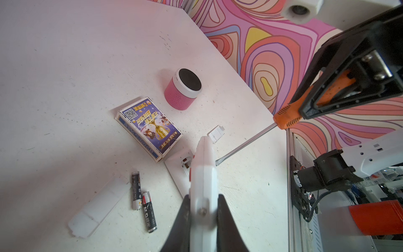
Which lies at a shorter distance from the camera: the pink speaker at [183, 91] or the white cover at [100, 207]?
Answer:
the white cover
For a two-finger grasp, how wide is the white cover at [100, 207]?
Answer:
2.3 cm
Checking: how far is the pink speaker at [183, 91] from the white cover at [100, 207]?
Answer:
19.6 cm
